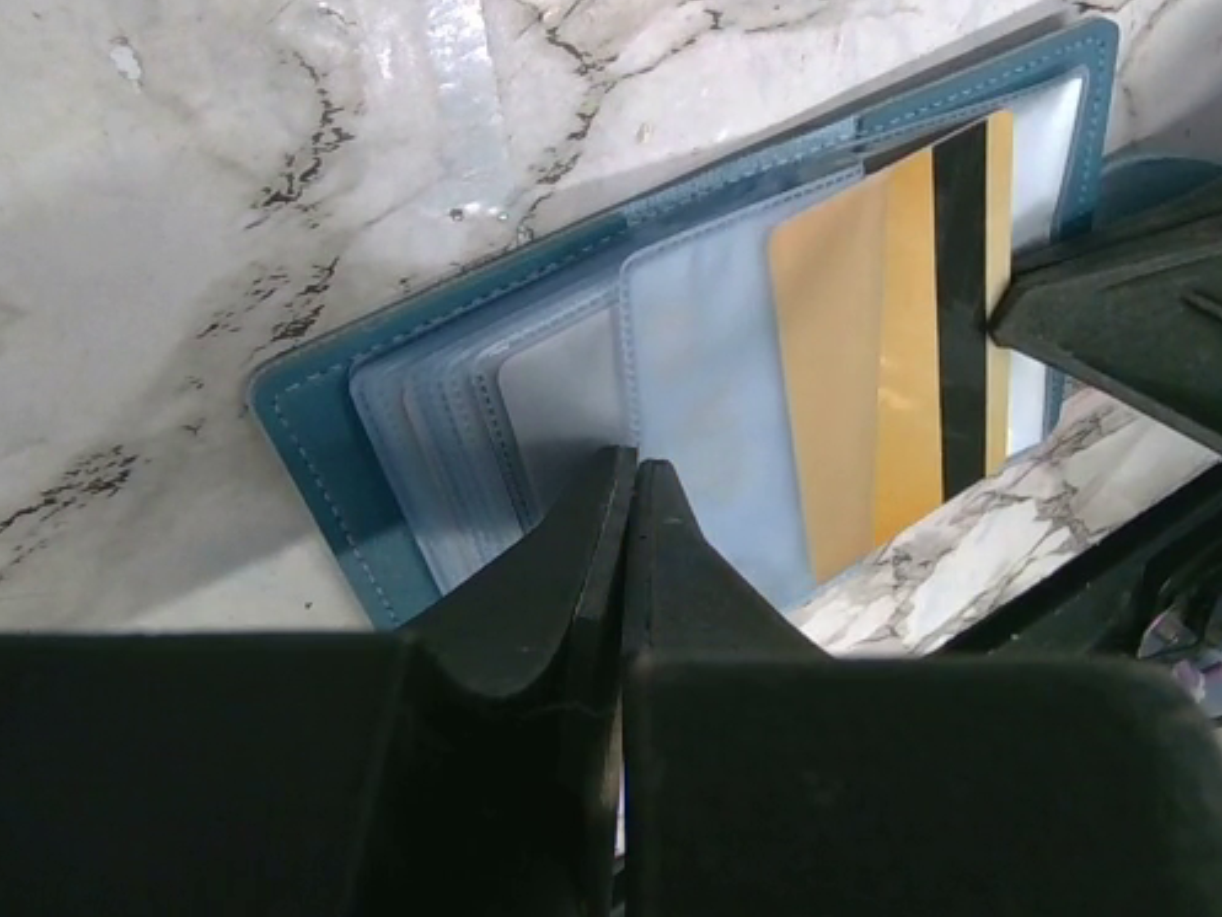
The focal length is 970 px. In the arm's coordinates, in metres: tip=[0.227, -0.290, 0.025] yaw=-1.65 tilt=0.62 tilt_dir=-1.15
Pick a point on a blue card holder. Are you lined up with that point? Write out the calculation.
Blue card holder: pixel (301, 399)
Where the gripper would land, going straight down: (572, 424)
Error right in the picture ≈ -0.041 m
Error up in the picture ≈ 0.023 m
Picture right, in the arm's axes = (cos(yaw), sin(yaw)) = (cos(-1.65), sin(-1.65)) = (-0.079, -0.997)
Picture up, in the arm's axes = (-sin(yaw), cos(yaw)) = (0.997, -0.079)
Move = error right · picture right + error up · picture up = -0.041 · (-0.079, -0.997) + 0.023 · (0.997, -0.079) = (0.026, 0.039) m
New position = tip + move = (0.227, -0.290) + (0.026, 0.039) = (0.253, -0.251) m
Distance to move = √(0.026² + 0.039²) = 0.047 m
Lined up (within 0.02 m)? 0.047 ≥ 0.02, so no
